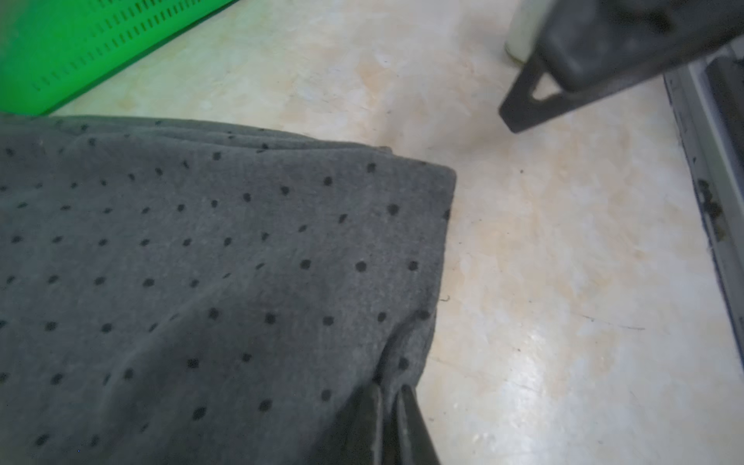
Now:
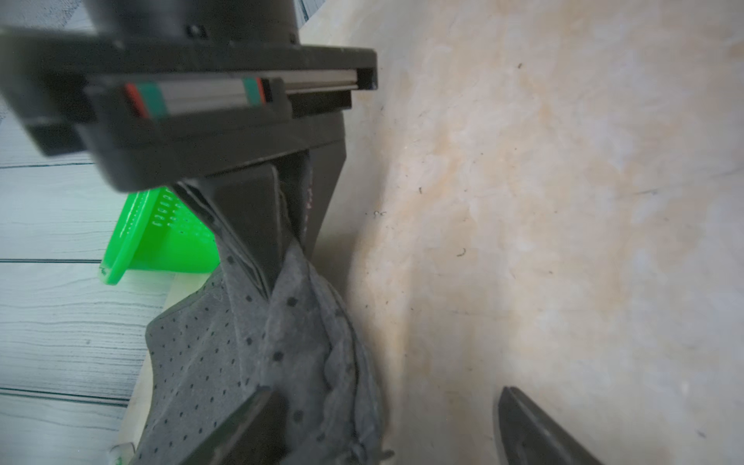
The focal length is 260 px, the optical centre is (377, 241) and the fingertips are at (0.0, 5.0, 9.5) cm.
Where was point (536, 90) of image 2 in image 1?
[530, 198]
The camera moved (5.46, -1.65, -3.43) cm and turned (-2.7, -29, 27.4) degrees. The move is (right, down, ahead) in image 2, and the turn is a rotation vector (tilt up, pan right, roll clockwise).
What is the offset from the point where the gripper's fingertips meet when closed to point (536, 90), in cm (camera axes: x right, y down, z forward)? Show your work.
In image 1: (530, 198)
Lens distortion: small
With the camera's turn undone = (530, 198) rotated by (2.7, 29, -27.4) degrees = (733, 2)
Shift in x = 733 − 536 = 197 px
Pixels from centre = 733 − 377 = 356 px
Depth = (focal length × move right − pixels from centre × move ahead) ÷ shift = (260 × 5.46 − 356 × (-3.43)) ÷ 197 = (1419.6 − (-1221.08)) ÷ 197 = 2640.68 ÷ 197 = 13.4 cm
Right of the camera ≈ 8.2 cm
Down from the camera ≈ -7.3 cm
Offset = (right, down, depth) − fingertips = (8.2, -7.3, 13.4) − (0.0, 5.0, 9.5) = (8.2, -12.3, 3.9) cm
Between the fingers? no
